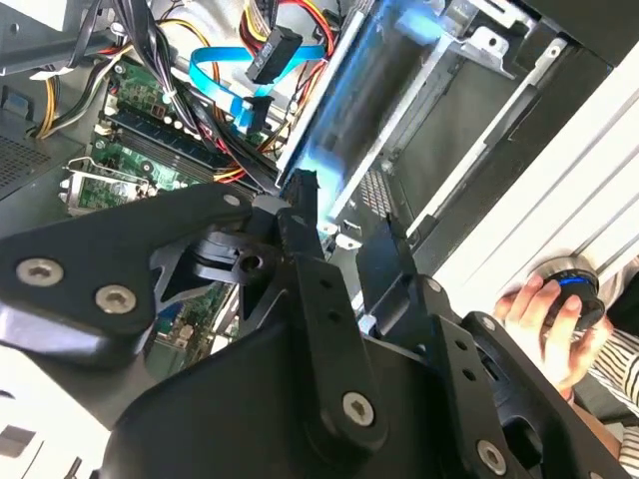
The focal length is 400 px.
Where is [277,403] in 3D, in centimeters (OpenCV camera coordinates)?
(-0.7, 2.7, 6.5)

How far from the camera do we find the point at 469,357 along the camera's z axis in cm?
8.8

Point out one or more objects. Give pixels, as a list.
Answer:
- flat blue cable [203,81]

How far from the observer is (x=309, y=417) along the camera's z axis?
0.205ft

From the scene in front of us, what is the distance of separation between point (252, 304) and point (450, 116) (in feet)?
0.78

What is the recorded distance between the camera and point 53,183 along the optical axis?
0.33 m

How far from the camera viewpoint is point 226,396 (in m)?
0.06

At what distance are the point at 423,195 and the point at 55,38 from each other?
25.0cm

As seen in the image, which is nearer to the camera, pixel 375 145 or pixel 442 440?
pixel 442 440

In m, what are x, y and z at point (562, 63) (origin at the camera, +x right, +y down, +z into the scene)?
(0.105, -0.075, 0.167)

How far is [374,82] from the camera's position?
0.19 metres

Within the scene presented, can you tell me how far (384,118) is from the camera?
0.657ft

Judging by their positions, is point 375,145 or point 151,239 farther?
point 375,145

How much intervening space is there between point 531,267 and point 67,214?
0.49m

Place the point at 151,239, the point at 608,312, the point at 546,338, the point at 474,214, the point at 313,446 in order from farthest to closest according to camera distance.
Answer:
1. the point at 608,312
2. the point at 546,338
3. the point at 474,214
4. the point at 151,239
5. the point at 313,446

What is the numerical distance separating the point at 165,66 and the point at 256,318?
0.22m

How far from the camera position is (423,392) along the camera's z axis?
0.08 meters

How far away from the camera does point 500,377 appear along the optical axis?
0.10 m
